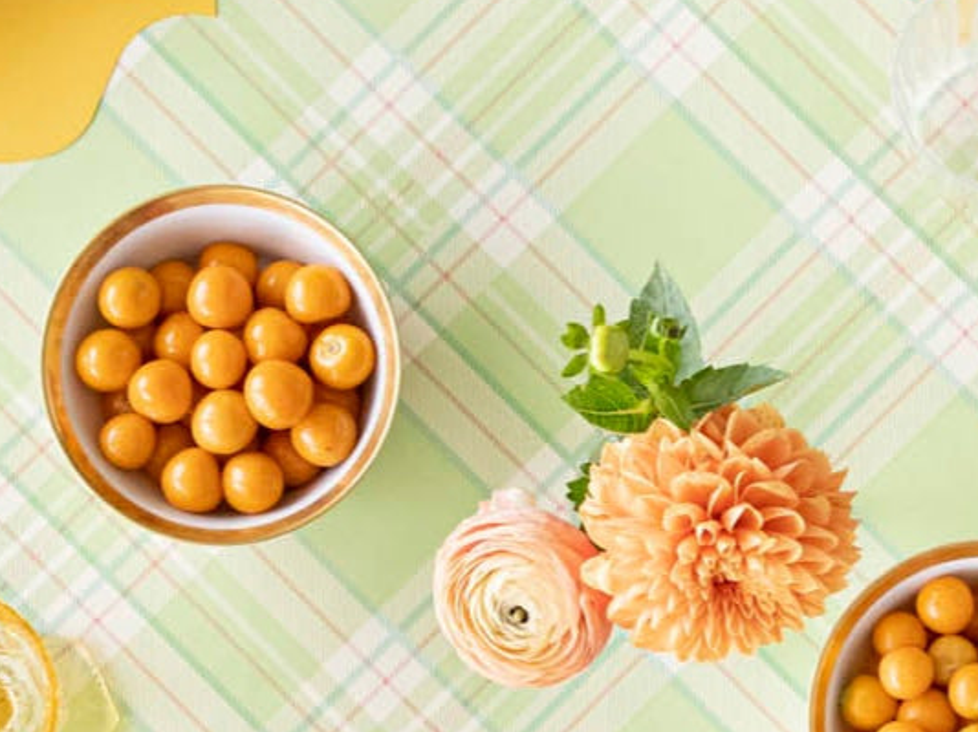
Query: How far does the camera sit from point (211, 606)?
Result: 1008 mm.
Query: What's the straight distance from the white ceramic bowl located at (189, 240) over to point (903, 718)?
Result: 307 mm.
Query: How far away does the white ceramic bowl located at (189, 240) sit from the point where this was shot?
Result: 966 mm.
Query: Now determine: point (819, 280) or point (707, 500), which is farther from the camera?
Result: Point (819, 280).
Query: Find the depth of point (903, 718).
Result: 945 mm.
Query: Based on this photo, what's the distance between point (707, 500) and point (819, 280)?
Result: 198 mm.
